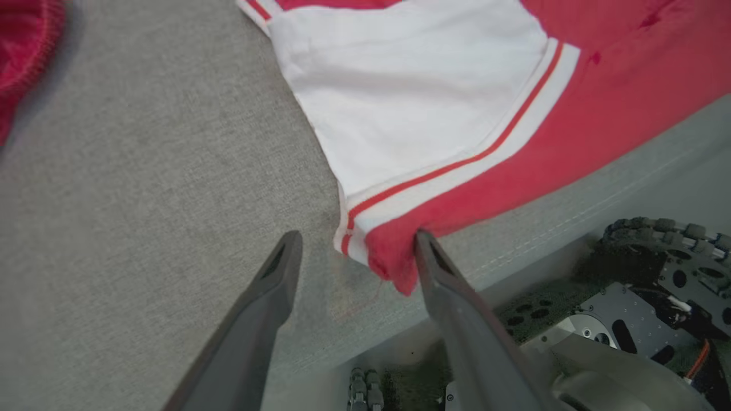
Which is farther away in this picture, point x=651, y=288 or point x=87, y=185? -> point x=651, y=288
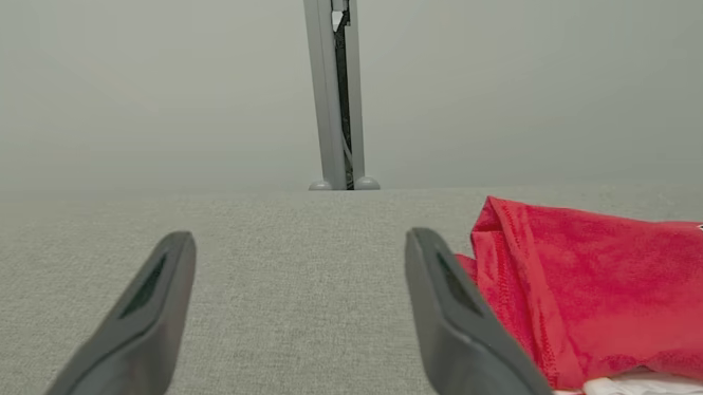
Which is farther away in this picture, point x=355, y=170 or the jersey at pixel x=673, y=307? -> point x=355, y=170
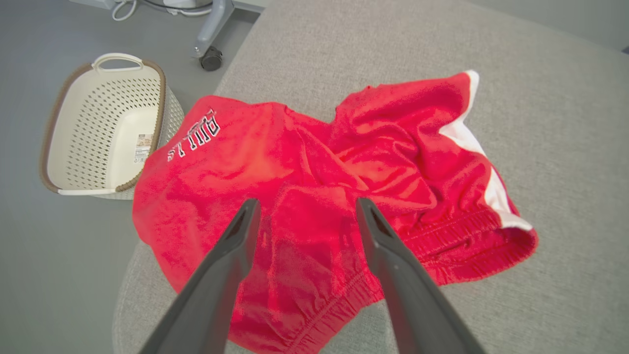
Which is farther away in this picture, point x=515, y=86 or the caster at pixel x=211, y=58? -> caster at pixel x=211, y=58
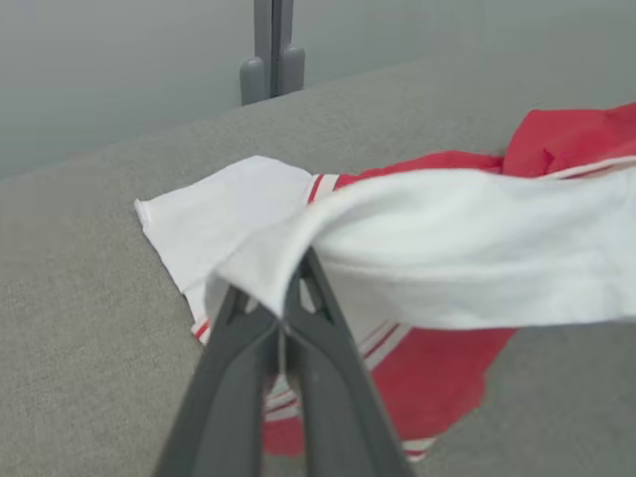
Which is farther away in this picture, point x=440, y=10 or point x=239, y=129? -> point x=440, y=10
